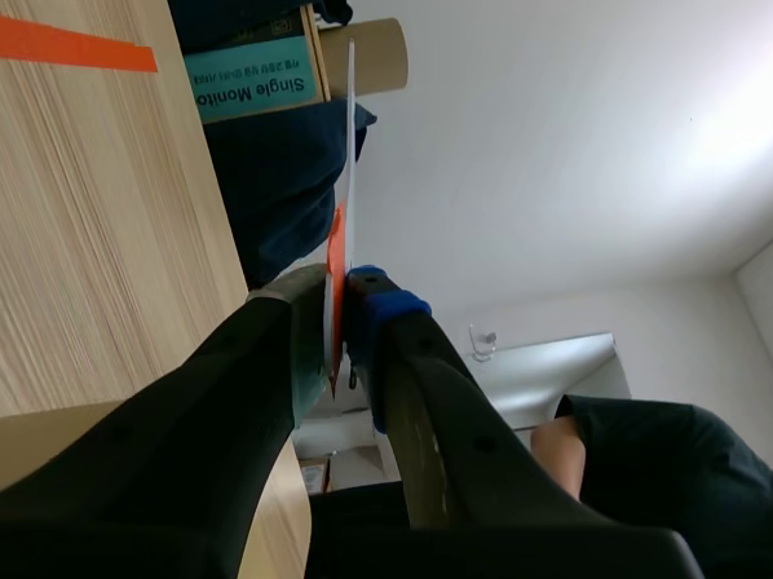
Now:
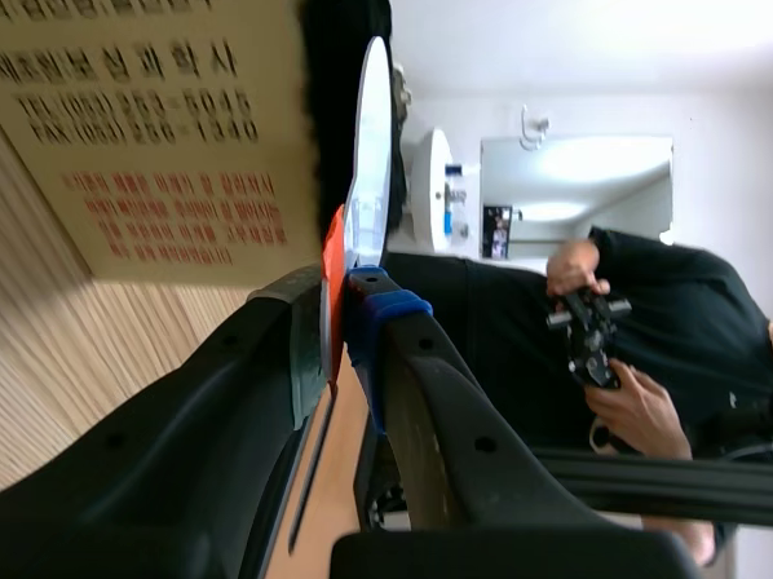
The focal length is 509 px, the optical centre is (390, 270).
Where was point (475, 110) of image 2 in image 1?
hidden
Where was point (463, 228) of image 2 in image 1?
hidden
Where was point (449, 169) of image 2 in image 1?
hidden
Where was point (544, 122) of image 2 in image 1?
[492, 335]
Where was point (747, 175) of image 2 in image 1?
[690, 354]
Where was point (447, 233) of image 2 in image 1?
hidden
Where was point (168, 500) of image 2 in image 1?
on the gripper
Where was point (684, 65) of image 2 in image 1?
[601, 271]
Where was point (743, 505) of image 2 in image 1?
out of view
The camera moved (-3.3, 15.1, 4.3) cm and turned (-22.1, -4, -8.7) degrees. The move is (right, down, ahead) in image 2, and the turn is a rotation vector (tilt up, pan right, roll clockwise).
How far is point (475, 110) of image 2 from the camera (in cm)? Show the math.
In image 1: hidden, so can't triangulate
Depth ~ 254.8 cm
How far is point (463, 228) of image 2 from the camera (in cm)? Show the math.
In image 1: hidden, so can't triangulate
Depth ~ 254.9 cm
